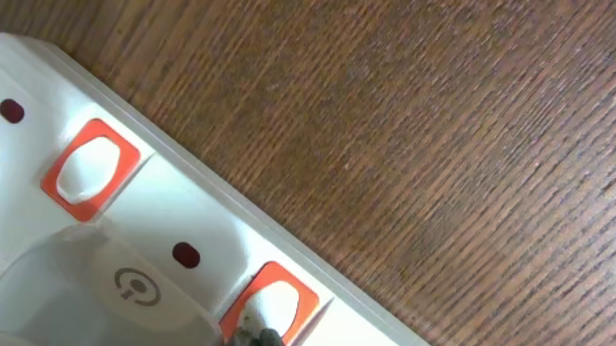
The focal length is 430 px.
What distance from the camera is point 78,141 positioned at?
3.93 inches

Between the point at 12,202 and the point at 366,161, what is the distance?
0.299 feet

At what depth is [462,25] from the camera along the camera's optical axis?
111 millimetres

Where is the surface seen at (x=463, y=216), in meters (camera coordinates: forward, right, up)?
(0.116, 0.039, -0.011)

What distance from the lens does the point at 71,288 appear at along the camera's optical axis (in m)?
0.070

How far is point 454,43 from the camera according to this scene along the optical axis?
11.2cm

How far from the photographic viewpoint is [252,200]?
4.78 inches

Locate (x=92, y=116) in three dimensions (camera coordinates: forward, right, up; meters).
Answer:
(0.101, -0.053, 0.014)

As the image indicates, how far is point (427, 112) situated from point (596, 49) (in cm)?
3.9

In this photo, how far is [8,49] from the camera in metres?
0.100

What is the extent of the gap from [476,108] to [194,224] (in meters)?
0.075

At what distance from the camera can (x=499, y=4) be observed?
11.0cm

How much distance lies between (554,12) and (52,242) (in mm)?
120

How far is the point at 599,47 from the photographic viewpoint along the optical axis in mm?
109

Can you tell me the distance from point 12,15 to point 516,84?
0.142 meters

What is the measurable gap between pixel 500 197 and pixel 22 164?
12.0 centimetres

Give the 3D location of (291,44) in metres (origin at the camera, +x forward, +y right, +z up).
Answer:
(0.115, -0.005, 0.034)

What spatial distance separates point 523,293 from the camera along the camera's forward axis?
0.383ft

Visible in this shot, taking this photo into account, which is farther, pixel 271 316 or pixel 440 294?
pixel 440 294
